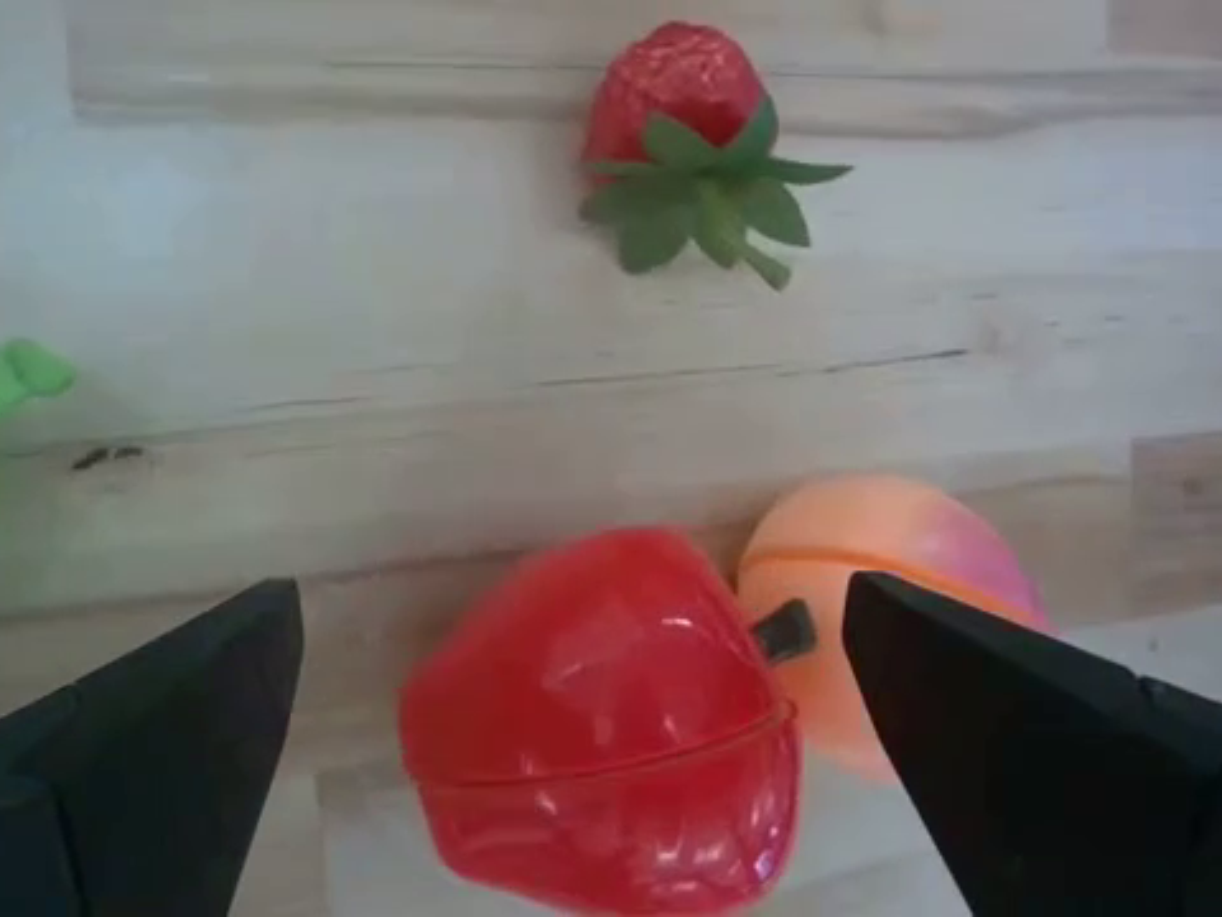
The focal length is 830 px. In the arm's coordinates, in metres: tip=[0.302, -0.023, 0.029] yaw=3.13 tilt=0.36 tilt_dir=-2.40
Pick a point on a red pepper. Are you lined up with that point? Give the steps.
Red pepper: at (602, 719)
Spot straight below the gripper: (567, 598)
Error right in the image ≈ 0.002 m
Error up in the image ≈ -0.014 m
Image right, in the arm's axes = (cos(yaw), sin(yaw)) = (cos(3.13), sin(3.13)) = (-1.000, 0.012)
Image up, in the arm's axes = (-sin(yaw), cos(yaw)) = (-0.012, -1.000)
Move = error right · image right + error up · image up = 0.002 · (-1.000, 0.012) + (-0.014) · (-0.012, -1.000) = (-0.002, 0.014) m
New position = tip + move = (0.302, -0.023) + (-0.002, 0.014) = (0.300, -0.009) m
Length of the move = √((-0.002)² + 0.014²) = 0.014 m
Lined up (within 0.02 m)? 0.014 < 0.02, so yes
